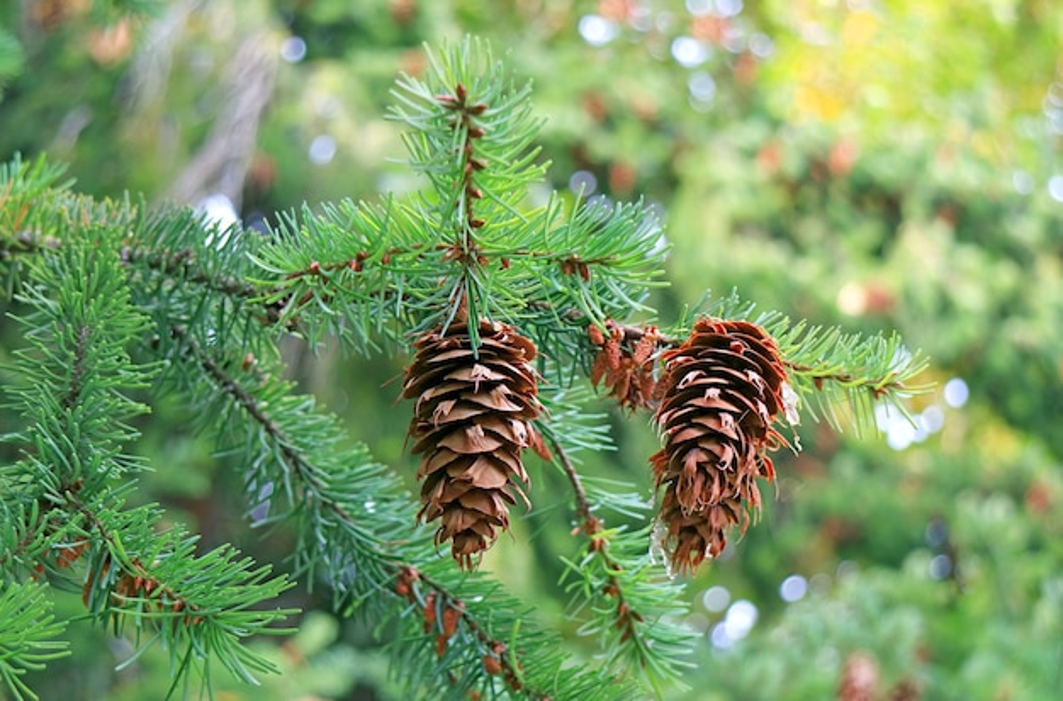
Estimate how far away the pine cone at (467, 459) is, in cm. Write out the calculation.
Edge pixels: (445, 329), (473, 566)
True size ≈ 6.5 cm
Size in pixels = sqrt((473 - 445)^2 + (566 - 329)^2) = 239 px
Focal length ≈ 2790 px
Depth = focal length * true size / size in pixels = 2790 * 6.5 / 239 = 75.9 cm
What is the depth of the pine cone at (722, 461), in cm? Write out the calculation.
Edge pixels: (717, 318), (691, 573)
True size ≈ 7.1 cm
Size in pixels = sqrt((717 - 691)^2 + (573 - 318)^2) = 256 px
Depth = focal length * true size / size in pixels = 2790 * 7.1 / 256 = 77.4 cm
